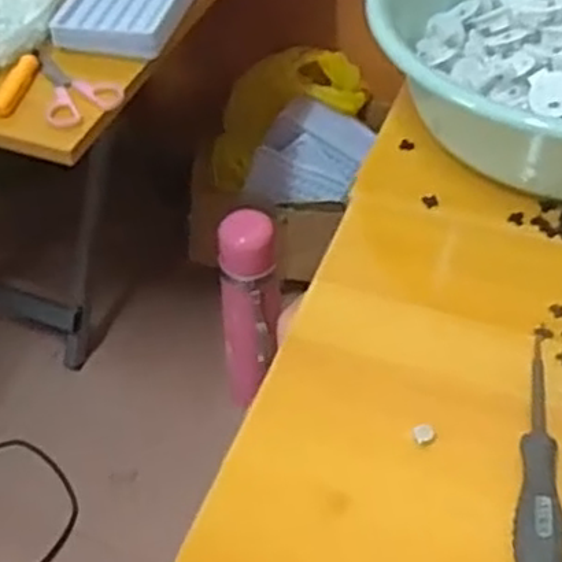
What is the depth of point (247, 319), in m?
0.93
